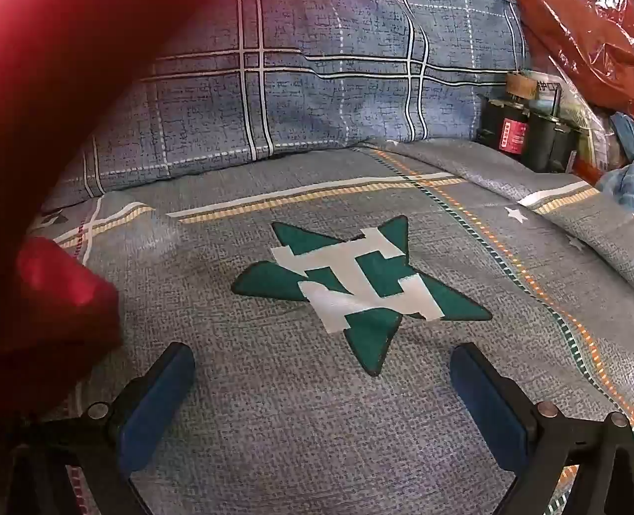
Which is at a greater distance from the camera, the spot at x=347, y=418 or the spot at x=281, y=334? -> The spot at x=281, y=334
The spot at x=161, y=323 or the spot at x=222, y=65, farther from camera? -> The spot at x=222, y=65
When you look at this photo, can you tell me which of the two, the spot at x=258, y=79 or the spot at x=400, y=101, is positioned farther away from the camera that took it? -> The spot at x=400, y=101
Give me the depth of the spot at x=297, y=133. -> 0.238 metres
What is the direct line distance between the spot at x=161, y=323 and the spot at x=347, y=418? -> 0.084 metres
